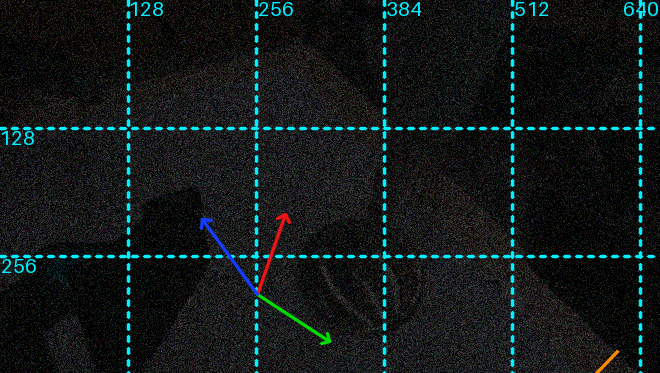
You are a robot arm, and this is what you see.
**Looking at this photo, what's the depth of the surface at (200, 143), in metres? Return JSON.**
{"estimate_m": 0.52}

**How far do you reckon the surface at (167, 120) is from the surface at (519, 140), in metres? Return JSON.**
{"estimate_m": 1.56}

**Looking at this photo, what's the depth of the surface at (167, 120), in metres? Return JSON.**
{"estimate_m": 0.55}

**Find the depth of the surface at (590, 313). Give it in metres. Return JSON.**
{"estimate_m": 0.07}

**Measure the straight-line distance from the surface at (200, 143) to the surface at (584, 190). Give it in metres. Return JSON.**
{"estimate_m": 1.44}

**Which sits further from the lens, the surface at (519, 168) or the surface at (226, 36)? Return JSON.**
{"estimate": "surface at (226, 36)"}

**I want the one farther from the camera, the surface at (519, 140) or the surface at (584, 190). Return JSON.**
{"estimate": "surface at (519, 140)"}

